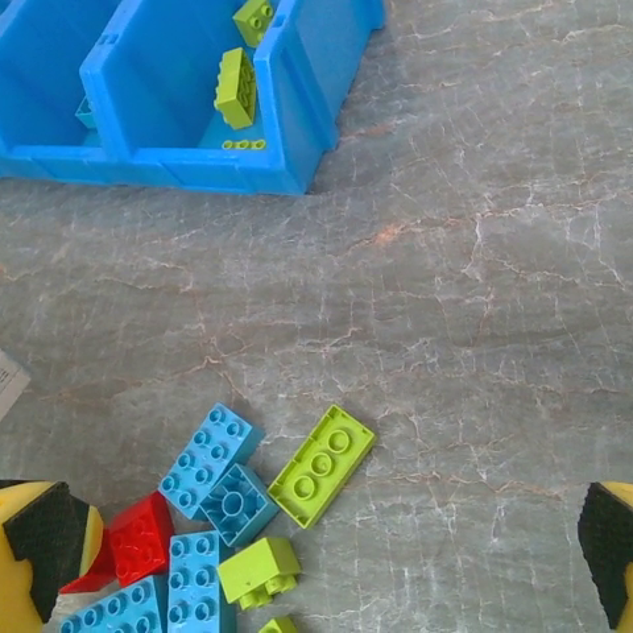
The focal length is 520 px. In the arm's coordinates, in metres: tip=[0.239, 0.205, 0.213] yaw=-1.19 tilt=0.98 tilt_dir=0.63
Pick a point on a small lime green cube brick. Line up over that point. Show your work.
Small lime green cube brick: at (235, 102)
Going straight down, the gripper lands at: (464, 554)
Gap right in the image ≈ -0.138 m
Gap up in the image ≈ 0.342 m
Image right, in the arm's axes = (cos(yaw), sin(yaw)) = (cos(-1.19), sin(-1.19)) = (0.372, -0.928)
Image up, in the arm's axes = (-sin(yaw), cos(yaw)) = (0.928, 0.372)
Move = gap right × image right + gap up × image up = -0.138 × (0.372, -0.928) + 0.342 × (0.928, 0.372) = (0.266, 0.255) m
Target = tip + move = (0.239, 0.205) + (0.266, 0.255) = (0.505, 0.460) m
Length of the move = √(0.266² + 0.255²) = 0.368 m
Lined up before the move (within 0.02 m)? 0.368 ≥ 0.02, so no
